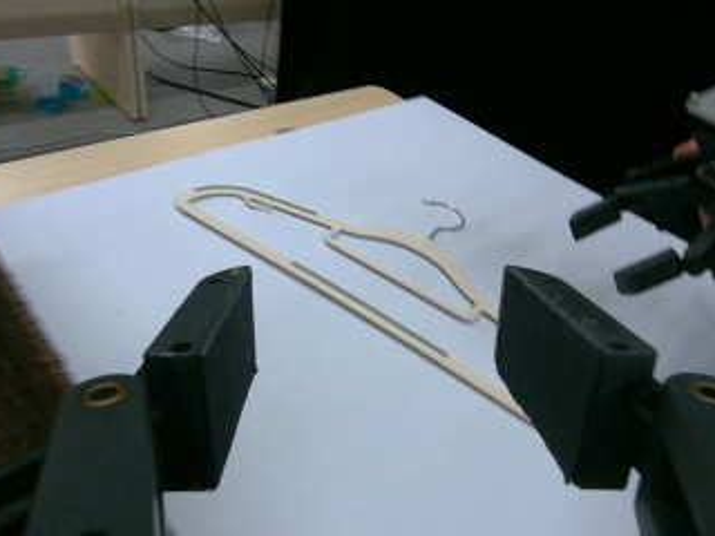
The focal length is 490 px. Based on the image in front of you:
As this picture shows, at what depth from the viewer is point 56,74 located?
6.127 ft

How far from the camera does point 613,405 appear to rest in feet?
0.238

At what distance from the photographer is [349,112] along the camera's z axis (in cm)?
70.3

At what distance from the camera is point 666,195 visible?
0.364 meters

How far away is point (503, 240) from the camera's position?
51.5 cm

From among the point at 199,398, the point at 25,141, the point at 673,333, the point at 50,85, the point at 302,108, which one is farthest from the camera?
the point at 50,85

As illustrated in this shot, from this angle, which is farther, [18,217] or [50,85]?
[50,85]

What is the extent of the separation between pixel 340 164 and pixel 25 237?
1.059ft

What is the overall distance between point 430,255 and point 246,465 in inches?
10.23

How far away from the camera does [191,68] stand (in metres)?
2.125

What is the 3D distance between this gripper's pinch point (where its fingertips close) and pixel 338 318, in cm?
27.5

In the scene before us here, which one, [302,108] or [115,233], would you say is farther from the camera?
[302,108]

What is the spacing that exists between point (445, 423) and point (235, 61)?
2286 millimetres

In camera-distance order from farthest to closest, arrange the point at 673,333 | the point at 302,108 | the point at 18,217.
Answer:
1. the point at 302,108
2. the point at 673,333
3. the point at 18,217

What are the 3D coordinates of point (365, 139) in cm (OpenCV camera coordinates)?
(0.9, -16.4, 61.6)

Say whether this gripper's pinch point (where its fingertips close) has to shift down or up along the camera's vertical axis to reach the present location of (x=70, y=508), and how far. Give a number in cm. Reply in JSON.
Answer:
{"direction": "down", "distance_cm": 1.8}

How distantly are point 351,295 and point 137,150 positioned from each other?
0.312 m

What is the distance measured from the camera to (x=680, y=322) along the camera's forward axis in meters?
0.474

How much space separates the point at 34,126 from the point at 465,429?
1861 millimetres

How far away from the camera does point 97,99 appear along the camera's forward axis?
182.4 centimetres

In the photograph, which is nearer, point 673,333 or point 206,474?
point 206,474

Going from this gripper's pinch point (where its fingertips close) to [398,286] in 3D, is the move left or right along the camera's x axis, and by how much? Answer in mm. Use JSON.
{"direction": "right", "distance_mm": 30}

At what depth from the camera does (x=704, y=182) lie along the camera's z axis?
0.347m

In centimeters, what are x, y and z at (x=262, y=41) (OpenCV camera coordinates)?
(-41.3, -98.5, 207.3)

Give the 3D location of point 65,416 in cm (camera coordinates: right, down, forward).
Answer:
(-3.8, 1.9, 6.1)

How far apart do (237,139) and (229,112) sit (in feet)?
4.667

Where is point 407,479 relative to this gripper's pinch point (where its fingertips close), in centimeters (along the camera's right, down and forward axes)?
(2.5, 12.4, 18.7)
